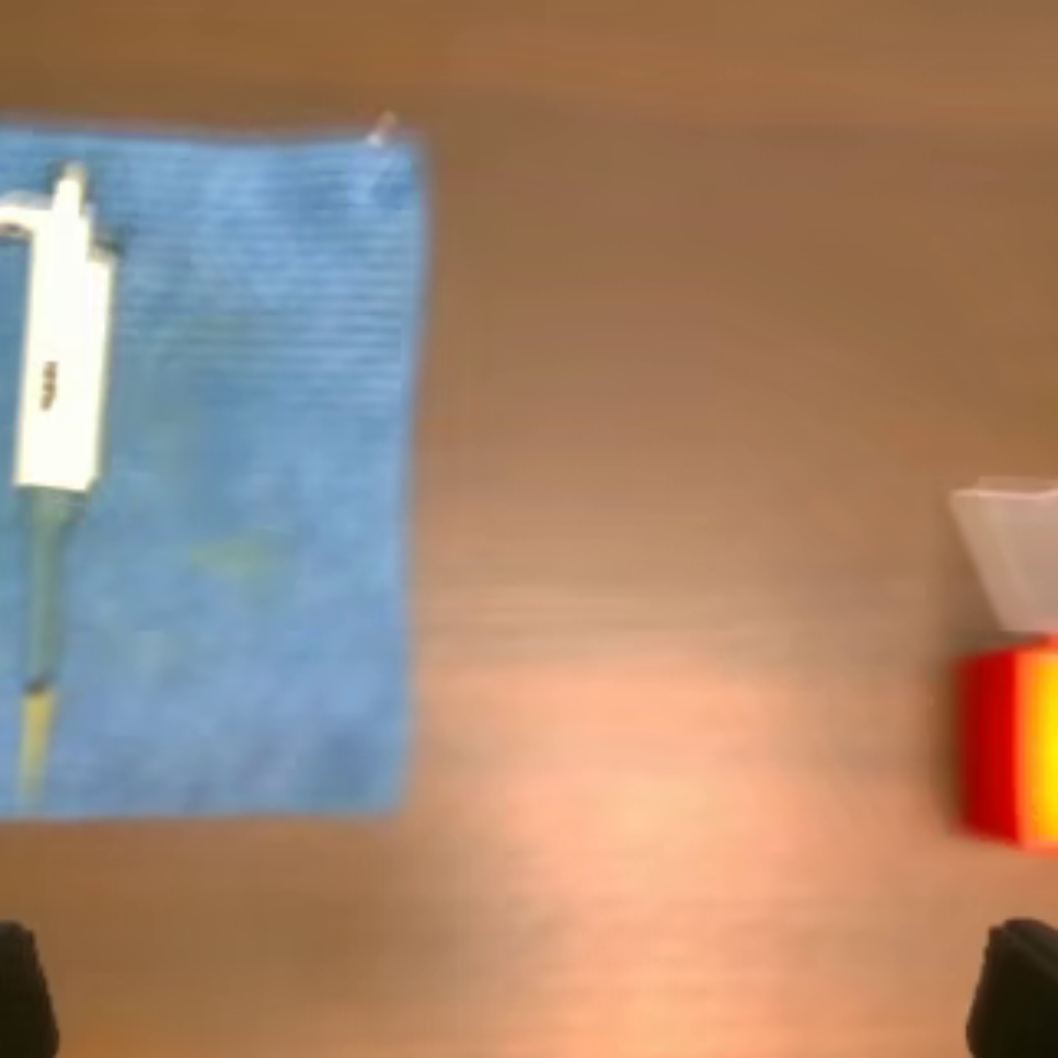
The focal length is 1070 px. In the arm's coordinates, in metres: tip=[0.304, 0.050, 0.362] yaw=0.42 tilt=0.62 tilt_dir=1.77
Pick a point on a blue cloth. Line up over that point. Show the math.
Blue cloth: pixel (231, 658)
Spot straight below the gripper: (402, 790)
Error right in the image ≈ -0.075 m
Error up in the image ≈ 0.054 m
Image right, in the arm's axes = (cos(yaw), sin(yaw)) = (cos(0.42), sin(0.42)) = (0.913, 0.408)
Image up, in the arm's axes = (-sin(yaw), cos(yaw)) = (-0.408, 0.913)
Move = error right × image right + error up × image up = -0.075 × (0.913, 0.408) + 0.054 × (-0.408, 0.913) = (-0.091, 0.019) m
Target = tip + move = (0.304, 0.050) + (-0.091, 0.019) = (0.213, 0.069) m
Distance to move = √((-0.091)² + 0.019²) = 0.093 m
Lined up before moving (within 0.02 m)? 0.093 ≥ 0.02, so no
